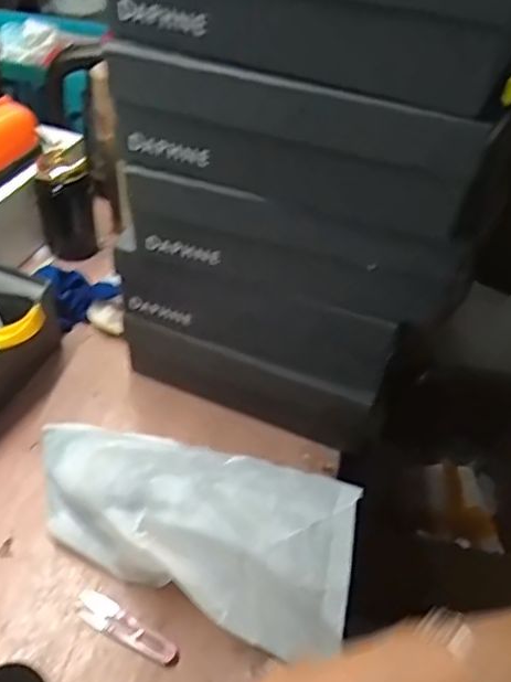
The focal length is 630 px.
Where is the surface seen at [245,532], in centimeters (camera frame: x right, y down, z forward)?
(-0.8, 15.2, 48.7)

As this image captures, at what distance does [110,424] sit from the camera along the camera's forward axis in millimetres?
743

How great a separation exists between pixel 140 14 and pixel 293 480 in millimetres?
381

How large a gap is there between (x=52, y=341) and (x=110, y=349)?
7.3cm

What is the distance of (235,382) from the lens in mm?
702

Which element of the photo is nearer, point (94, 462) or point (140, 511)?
point (140, 511)

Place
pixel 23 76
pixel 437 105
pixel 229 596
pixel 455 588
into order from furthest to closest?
pixel 23 76, pixel 455 588, pixel 229 596, pixel 437 105

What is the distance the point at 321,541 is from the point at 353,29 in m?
0.356

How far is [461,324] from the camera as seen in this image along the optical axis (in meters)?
1.108

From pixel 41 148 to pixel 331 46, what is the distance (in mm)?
575

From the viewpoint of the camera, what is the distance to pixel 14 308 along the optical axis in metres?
0.731

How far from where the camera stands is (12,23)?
1.179 m

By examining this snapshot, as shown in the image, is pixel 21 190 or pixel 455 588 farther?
pixel 455 588

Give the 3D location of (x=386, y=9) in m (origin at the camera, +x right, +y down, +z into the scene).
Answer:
(0.080, -0.202, 0.415)

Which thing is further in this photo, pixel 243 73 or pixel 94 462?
pixel 94 462

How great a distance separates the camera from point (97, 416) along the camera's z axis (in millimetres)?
747

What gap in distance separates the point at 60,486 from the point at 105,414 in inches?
6.69

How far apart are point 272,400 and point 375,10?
392 millimetres

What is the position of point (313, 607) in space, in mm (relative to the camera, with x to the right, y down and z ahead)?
(45, 203, 466)

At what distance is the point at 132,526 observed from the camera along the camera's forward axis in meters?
0.514

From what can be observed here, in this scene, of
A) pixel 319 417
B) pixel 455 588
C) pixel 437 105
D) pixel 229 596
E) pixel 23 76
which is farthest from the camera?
pixel 23 76

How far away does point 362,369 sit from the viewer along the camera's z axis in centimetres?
63.0

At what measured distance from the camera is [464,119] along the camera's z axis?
44.3 cm
